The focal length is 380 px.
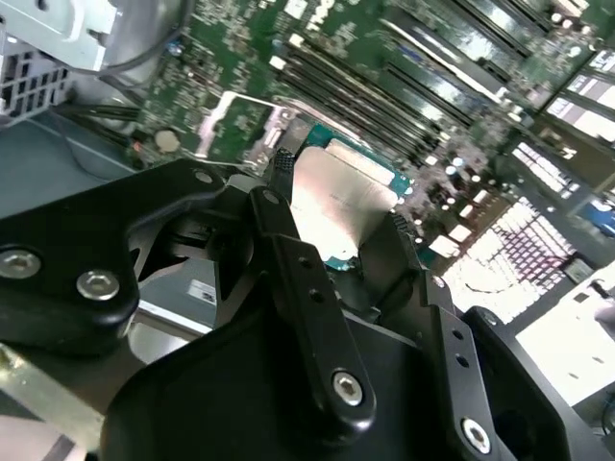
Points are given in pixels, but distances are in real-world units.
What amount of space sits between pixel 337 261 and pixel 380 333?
0.252 ft

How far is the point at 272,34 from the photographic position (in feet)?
0.944

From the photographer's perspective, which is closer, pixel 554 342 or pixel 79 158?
pixel 79 158

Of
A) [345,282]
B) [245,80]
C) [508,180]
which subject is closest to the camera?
[245,80]

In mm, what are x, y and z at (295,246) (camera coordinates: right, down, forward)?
(-2, 4, 91)

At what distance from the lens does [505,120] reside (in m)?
0.318

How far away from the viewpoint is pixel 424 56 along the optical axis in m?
0.292

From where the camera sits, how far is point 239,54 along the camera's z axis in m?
0.296

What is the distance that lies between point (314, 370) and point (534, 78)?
1.081 ft

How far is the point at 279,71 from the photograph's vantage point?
29.8 centimetres

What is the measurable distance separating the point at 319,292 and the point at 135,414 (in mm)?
40

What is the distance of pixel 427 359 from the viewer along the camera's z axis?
85 mm

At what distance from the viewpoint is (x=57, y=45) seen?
22.0 centimetres

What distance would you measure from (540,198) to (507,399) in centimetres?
24.6

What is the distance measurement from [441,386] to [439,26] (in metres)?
0.284

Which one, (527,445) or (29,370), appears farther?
(527,445)

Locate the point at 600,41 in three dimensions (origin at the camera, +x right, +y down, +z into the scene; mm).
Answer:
(221, -140, 283)

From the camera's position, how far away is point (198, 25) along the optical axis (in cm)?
28.6

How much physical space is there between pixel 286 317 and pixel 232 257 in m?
0.039

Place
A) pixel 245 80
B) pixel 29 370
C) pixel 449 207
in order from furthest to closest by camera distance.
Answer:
pixel 449 207 → pixel 245 80 → pixel 29 370

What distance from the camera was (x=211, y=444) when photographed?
0.053m

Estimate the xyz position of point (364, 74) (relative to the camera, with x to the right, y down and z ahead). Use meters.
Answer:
(0.047, -0.122, 0.301)

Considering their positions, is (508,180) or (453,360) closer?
(453,360)
